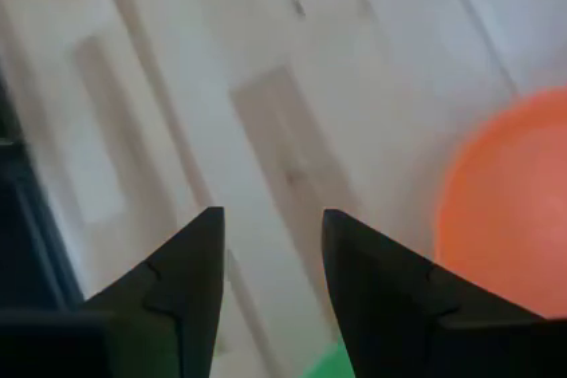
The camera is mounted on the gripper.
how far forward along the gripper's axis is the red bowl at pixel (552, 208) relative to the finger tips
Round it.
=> ~8 centimeters
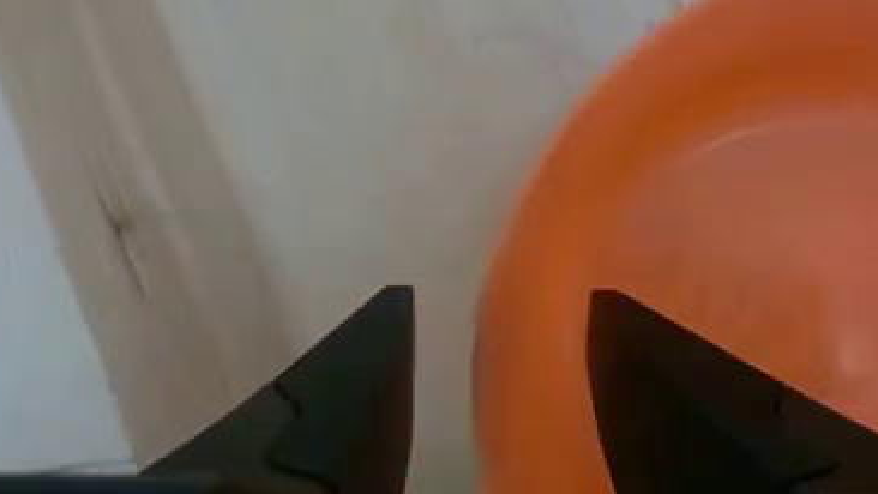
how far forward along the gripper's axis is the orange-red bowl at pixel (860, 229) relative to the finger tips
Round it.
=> ~3 centimeters
